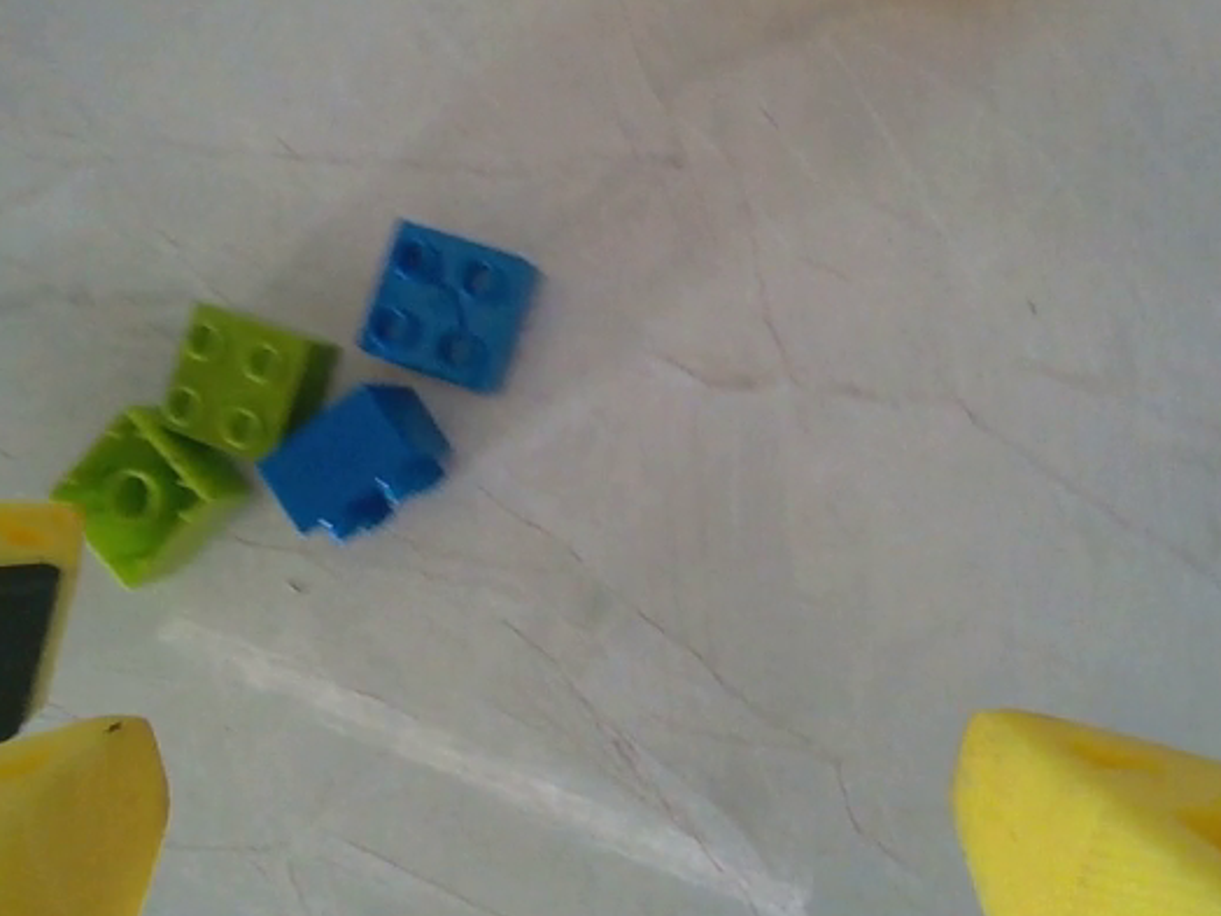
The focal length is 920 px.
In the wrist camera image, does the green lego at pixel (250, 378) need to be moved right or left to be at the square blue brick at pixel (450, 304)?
right
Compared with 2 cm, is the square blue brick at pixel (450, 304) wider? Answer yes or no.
yes
